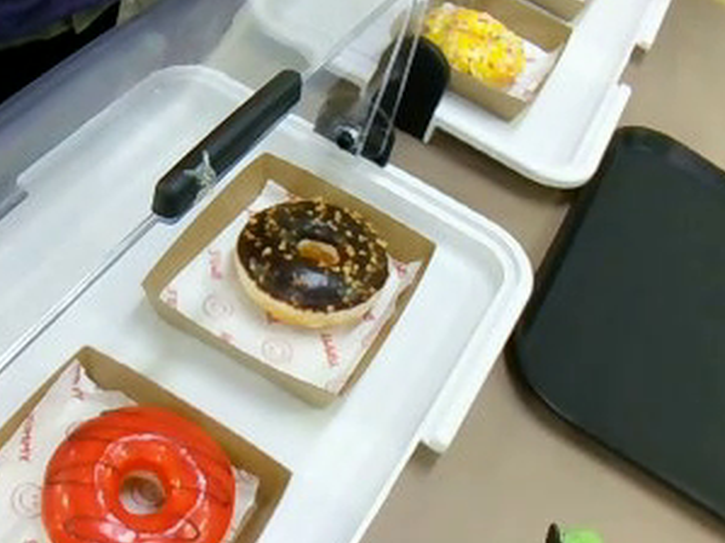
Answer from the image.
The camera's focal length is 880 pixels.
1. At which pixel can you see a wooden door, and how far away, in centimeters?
There isn't a wooden door in this view.
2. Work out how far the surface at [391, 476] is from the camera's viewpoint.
The surface at [391, 476] sits about 45.9 cm away.
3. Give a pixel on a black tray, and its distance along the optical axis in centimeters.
[699, 326], 63.3 cm
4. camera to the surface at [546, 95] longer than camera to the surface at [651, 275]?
Yes
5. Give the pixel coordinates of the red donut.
[139, 490]
